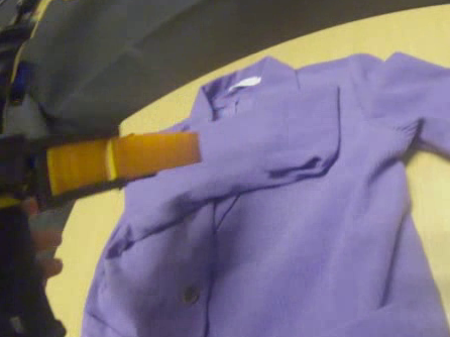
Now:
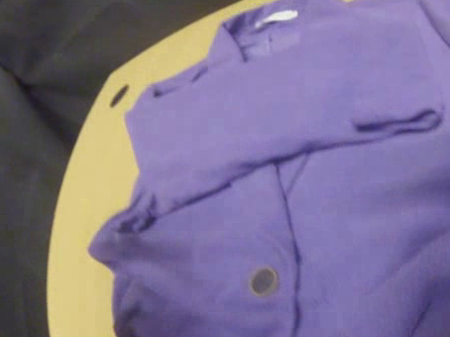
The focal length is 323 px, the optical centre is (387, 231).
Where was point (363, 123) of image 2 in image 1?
[272, 170]
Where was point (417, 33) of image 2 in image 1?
[336, 94]
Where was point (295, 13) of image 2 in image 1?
[259, 79]
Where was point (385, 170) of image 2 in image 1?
[283, 208]
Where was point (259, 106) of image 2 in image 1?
[213, 159]
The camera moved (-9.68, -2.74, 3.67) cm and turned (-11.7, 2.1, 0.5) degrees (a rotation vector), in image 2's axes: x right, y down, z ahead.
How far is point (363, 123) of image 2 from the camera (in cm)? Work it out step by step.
Match in image 1: (272, 170)
Lens distortion: too large to triangulate
Depth ≈ 21.3 cm
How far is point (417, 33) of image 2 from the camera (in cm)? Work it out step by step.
Match in image 1: (336, 94)
Lens distortion: too large to triangulate
Depth ≈ 25.1 cm
